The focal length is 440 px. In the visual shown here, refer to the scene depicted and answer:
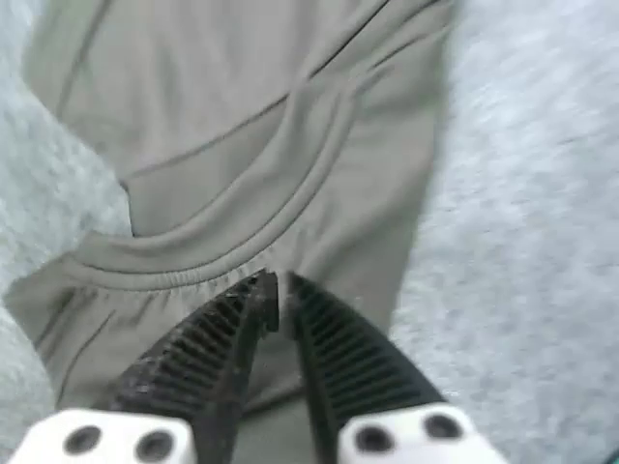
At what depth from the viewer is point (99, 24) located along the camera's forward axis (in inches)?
6.76

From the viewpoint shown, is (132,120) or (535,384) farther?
(535,384)

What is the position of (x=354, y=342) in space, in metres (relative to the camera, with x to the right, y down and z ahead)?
(0.012, 0.027, 0.103)

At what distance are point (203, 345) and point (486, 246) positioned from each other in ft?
0.44

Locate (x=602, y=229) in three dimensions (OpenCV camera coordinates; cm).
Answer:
(12.3, 0.2, 18.2)

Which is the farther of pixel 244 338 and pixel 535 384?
pixel 535 384

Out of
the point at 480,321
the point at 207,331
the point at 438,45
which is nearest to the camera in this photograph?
the point at 207,331

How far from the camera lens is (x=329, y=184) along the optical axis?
174 mm

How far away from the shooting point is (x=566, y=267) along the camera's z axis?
188mm

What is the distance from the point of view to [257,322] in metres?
0.12

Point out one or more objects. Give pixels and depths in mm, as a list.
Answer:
- olive shirt (243, 116): 171 mm

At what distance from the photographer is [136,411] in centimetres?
8.0

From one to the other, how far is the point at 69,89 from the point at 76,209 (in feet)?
0.17

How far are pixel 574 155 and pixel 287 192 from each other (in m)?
0.11

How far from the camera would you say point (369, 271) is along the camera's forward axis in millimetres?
183

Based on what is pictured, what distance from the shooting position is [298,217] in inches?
6.96

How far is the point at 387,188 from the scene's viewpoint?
0.561 feet
